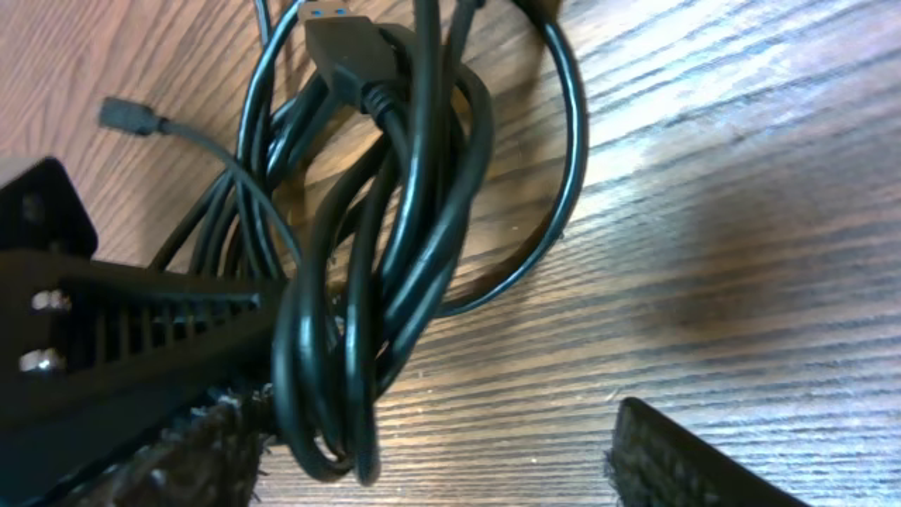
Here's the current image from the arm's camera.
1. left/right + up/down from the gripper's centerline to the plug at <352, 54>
2.4 centimetres to the left / 6.9 centimetres up.
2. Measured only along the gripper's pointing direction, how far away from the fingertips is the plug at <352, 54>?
5.2 centimetres.
